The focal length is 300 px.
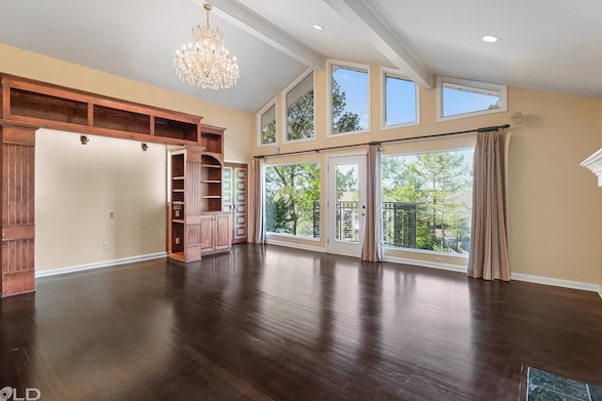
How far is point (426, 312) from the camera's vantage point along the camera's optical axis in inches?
137

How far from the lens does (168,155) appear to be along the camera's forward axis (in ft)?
21.0

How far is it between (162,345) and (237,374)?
885mm

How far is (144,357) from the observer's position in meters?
2.52

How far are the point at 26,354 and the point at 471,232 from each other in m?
5.71

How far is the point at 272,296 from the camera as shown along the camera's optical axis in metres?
3.95

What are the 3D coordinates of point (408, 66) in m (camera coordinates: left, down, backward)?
(-1.63, -2.04, -4.51)

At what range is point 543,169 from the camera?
4.47 m

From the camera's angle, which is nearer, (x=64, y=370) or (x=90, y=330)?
(x=64, y=370)

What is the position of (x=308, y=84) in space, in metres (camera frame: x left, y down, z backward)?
(-0.18, -2.84, -7.25)

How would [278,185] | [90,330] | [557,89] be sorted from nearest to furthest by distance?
[90,330], [557,89], [278,185]

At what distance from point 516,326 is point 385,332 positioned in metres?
1.39

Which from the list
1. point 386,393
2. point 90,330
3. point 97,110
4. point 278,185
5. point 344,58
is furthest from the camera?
point 278,185

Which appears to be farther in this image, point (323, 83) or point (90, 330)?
point (323, 83)

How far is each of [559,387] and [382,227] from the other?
3.95 metres

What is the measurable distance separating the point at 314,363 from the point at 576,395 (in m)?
1.81

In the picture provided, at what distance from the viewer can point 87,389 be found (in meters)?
2.12

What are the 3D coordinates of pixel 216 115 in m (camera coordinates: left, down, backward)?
(2.09, -2.11, -7.32)

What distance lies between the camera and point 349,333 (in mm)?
2940

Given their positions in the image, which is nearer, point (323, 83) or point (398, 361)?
point (398, 361)

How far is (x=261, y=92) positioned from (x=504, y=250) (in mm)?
6145

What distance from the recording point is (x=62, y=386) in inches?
84.5

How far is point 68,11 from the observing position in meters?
4.12
